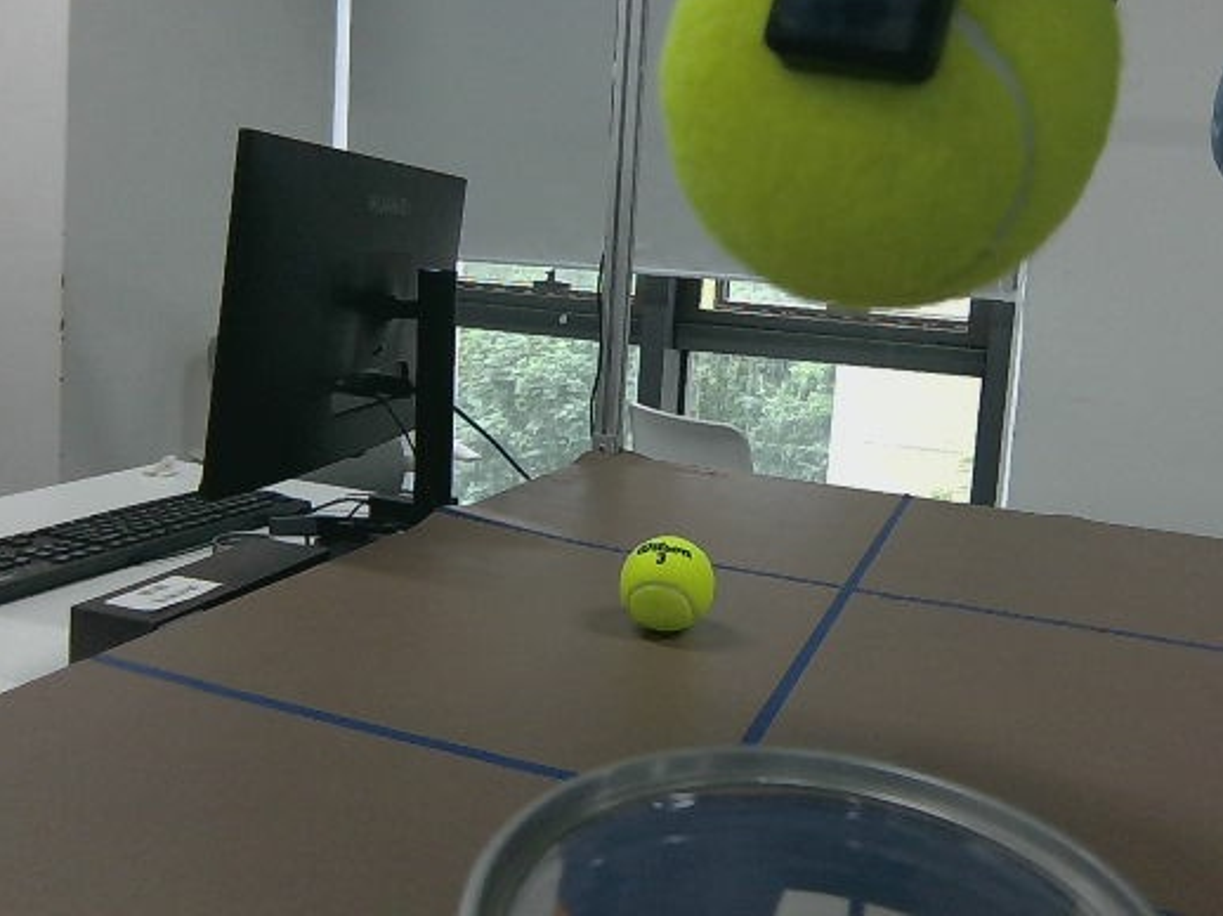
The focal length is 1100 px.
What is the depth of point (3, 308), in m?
2.166
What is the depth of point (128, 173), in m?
2.233
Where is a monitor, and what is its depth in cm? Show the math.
Pixel: (334, 355)
Endpoints: (327, 464), (362, 155)
Size in the image = sqrt((362 - 327)^2 + (464 - 155)^2) = 311 px
True size: about 31.4 cm
Depth = focal length * true size / size in the image = 1100 * 31.4 / 311 = 111.1 cm
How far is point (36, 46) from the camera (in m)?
2.093
